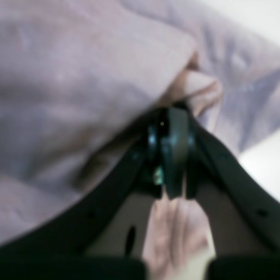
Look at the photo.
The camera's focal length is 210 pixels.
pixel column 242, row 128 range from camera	11 cm
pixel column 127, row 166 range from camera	8 cm
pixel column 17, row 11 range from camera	9 cm
